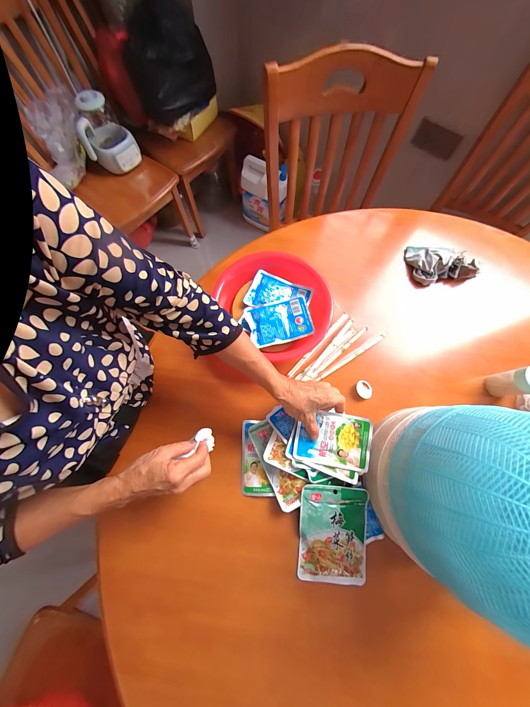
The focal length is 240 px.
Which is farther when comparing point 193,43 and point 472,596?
point 193,43

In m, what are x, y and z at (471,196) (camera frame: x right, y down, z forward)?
(0.834, -0.632, 0.958)

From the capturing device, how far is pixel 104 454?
1.234 feet

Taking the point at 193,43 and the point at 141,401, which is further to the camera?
the point at 193,43

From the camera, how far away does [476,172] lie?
90.7cm

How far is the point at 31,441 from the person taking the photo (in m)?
0.22

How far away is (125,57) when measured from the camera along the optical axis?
88.3 cm

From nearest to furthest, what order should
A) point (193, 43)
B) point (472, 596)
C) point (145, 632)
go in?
point (472, 596)
point (145, 632)
point (193, 43)

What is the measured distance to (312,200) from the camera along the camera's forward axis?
1342mm

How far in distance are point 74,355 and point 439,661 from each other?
0.68 m

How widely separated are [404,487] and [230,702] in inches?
15.94

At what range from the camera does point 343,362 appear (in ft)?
1.61

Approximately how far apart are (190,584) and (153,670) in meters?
0.12

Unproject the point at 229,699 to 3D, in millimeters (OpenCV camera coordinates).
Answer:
(-52, 504, 345)

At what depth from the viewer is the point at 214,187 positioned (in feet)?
4.52

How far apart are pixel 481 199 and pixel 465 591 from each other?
129.2 cm

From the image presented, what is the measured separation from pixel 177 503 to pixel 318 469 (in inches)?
10.26

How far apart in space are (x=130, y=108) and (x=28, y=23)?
32.3 cm

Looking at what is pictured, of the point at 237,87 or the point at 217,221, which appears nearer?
the point at 237,87

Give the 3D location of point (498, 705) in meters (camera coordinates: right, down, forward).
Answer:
(0.350, 0.528, 0.356)

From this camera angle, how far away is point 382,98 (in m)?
0.64

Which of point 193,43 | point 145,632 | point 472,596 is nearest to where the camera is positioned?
point 472,596

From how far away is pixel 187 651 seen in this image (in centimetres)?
36.2
